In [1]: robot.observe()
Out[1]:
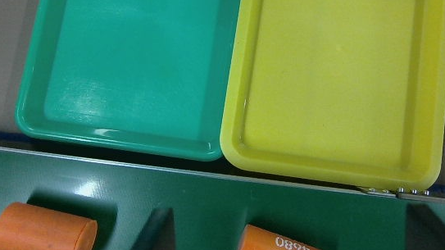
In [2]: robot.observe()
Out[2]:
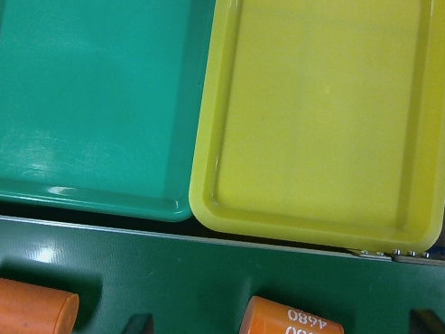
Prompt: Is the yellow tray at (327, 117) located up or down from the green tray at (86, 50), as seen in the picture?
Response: down

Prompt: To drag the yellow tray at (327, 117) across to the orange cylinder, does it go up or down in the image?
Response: down

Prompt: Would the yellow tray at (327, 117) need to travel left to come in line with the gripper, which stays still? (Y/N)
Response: Y

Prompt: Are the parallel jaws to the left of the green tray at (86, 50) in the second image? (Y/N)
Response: N

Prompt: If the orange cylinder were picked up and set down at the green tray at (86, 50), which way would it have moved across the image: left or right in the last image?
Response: right

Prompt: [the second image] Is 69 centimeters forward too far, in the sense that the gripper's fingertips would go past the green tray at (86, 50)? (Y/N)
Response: Y

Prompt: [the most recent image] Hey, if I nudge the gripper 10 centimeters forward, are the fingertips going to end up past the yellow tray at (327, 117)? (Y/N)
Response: N

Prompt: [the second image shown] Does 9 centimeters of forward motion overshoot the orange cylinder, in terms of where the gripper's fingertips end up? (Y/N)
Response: N

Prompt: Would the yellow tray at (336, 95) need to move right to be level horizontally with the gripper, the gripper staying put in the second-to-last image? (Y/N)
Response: N

